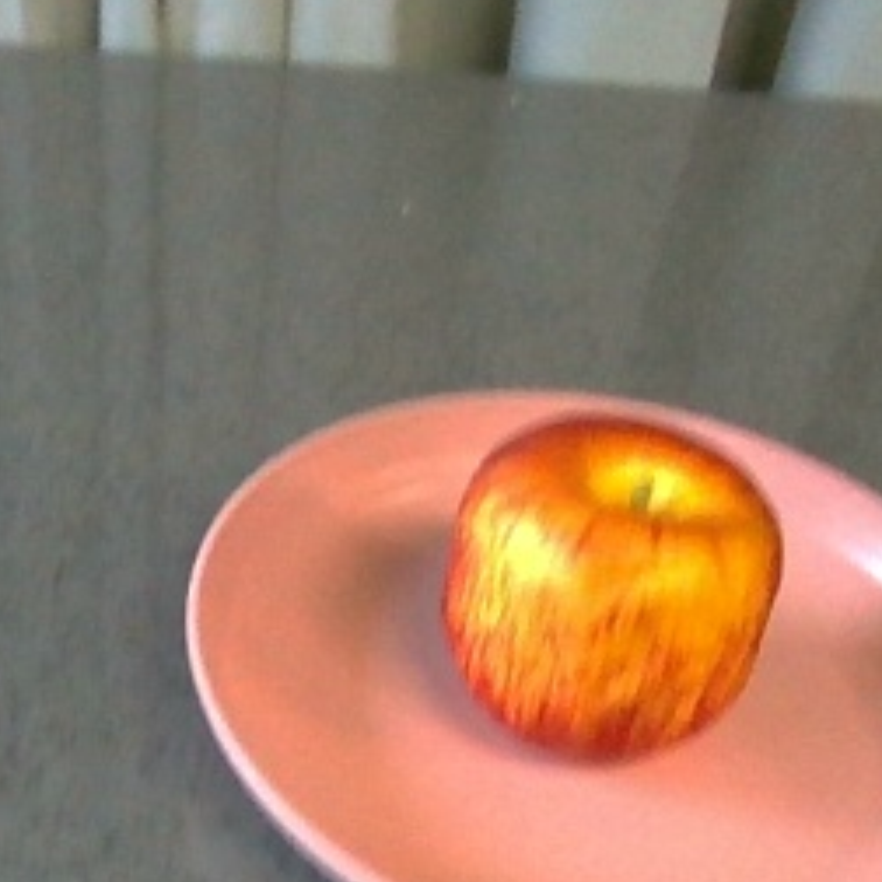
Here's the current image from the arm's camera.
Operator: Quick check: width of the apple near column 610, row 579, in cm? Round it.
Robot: 7
